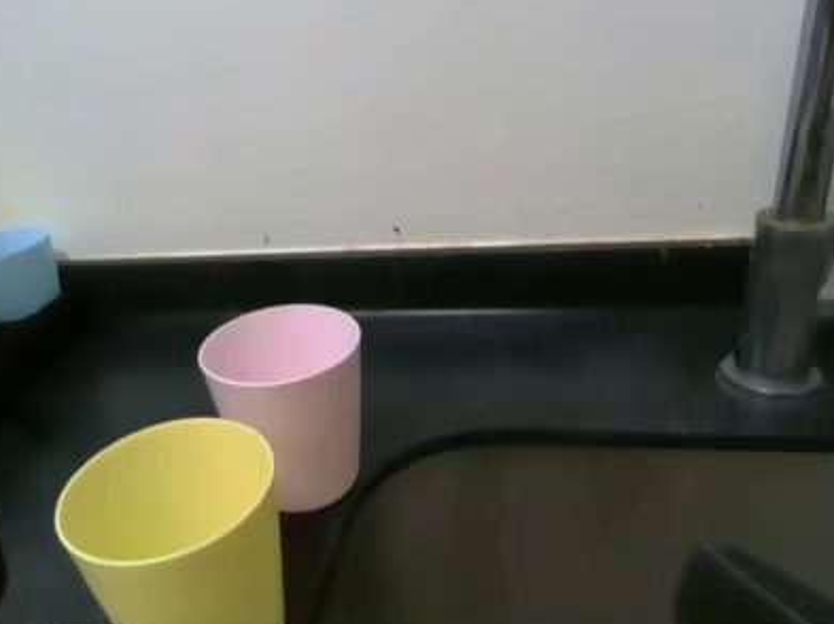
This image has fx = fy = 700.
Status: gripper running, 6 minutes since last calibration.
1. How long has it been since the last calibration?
6 minutes
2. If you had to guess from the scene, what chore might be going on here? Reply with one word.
Tidying
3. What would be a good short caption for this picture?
Colorful cups beside a sink
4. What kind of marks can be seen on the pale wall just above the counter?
A few small dark specks
5. whats the distance gripper tips -> the faucet seen at (x=798, y=162)
[inches] Roughly is fine. Leave out the unit.
14
